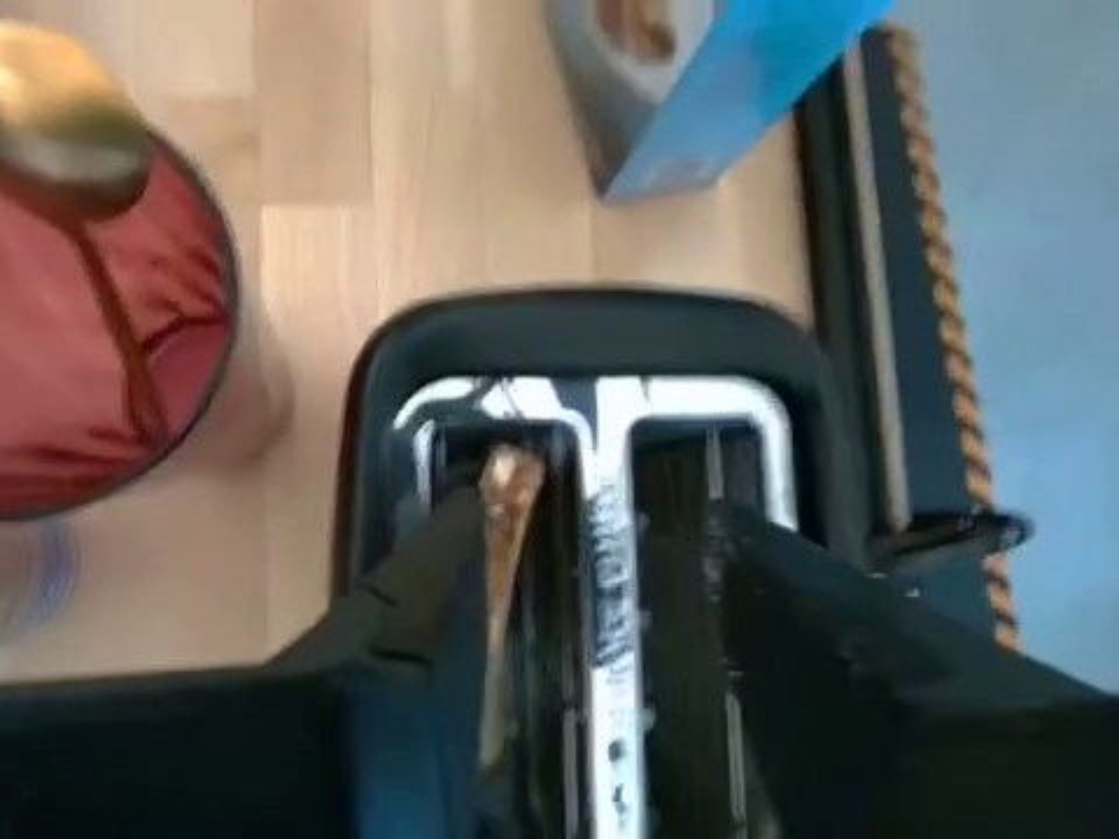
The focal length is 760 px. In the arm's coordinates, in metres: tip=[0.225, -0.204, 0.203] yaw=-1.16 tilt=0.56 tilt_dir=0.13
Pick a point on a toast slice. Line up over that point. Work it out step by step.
Toast slice: pixel (509, 495)
Where the gripper would land: (542, 545)
Gap right in the picture ≈ -0.008 m
Gap up in the picture ≈ 0.010 m
Picture right, in the arm's axes = (cos(yaw), sin(yaw)) = (cos(-1.16), sin(-1.16)) = (0.399, -0.917)
Picture up, in the arm's axes = (-sin(yaw), cos(yaw)) = (0.917, 0.399)
Move = gap right * picture right + gap up * picture up = -0.008 * (0.399, -0.917) + 0.010 * (0.917, 0.399) = (0.006, 0.011) m
Target = tip + move = (0.225, -0.204) + (0.006, 0.011) = (0.231, -0.193) m
Length of the move = sqrt(0.006^2 + 0.011^2) = 0.013 m
Already lined up (within 0.02 m)? 0.013 < 0.02, so yes
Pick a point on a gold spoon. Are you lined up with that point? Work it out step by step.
Gold spoon: pixel (40, 117)
Where the gripper would land: (542, 545)
Gap right in the picture ≈ -0.103 m
Gap up in the picture ≈ 0.083 m
Picture right, in the arm's axes = (cos(yaw), sin(yaw)) = (cos(-1.16), sin(-1.16)) = (0.399, -0.917)
Picture up, in the arm's axes = (-sin(yaw), cos(yaw)) = (0.917, 0.399)
Move = gap right * picture right + gap up * picture up = -0.103 * (0.399, -0.917) + 0.083 * (0.917, 0.399) = (0.035, 0.128) m
Target = tip + move = (0.225, -0.204) + (0.035, 0.128) = (0.260, -0.076) m
Length of the move = sqrt(0.035^2 + 0.128^2) = 0.133 m
Lined up (within 0.02 m)? 0.133 >= 0.02, so no
